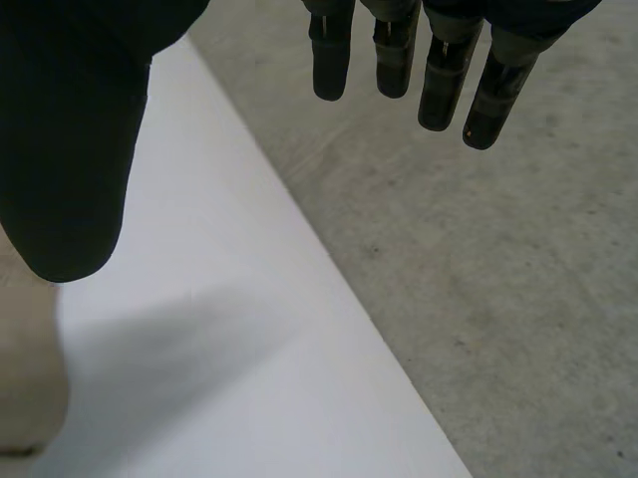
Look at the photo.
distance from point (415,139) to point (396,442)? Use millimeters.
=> 451
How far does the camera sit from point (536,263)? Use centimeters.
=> 57.6
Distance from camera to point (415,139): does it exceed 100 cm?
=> no
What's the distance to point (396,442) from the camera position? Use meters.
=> 0.521
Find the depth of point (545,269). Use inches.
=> 22.5
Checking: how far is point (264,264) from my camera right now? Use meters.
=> 0.527
